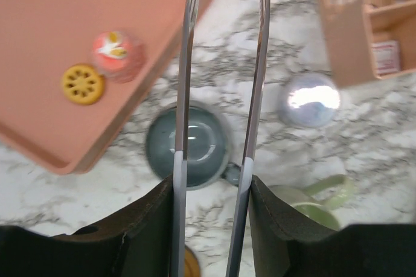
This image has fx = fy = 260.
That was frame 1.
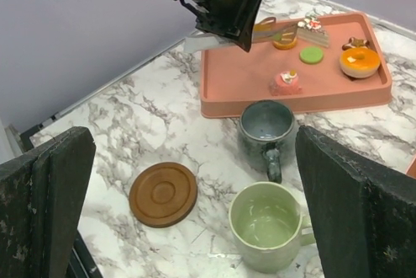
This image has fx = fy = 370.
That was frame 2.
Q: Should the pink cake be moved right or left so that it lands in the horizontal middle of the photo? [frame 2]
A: left
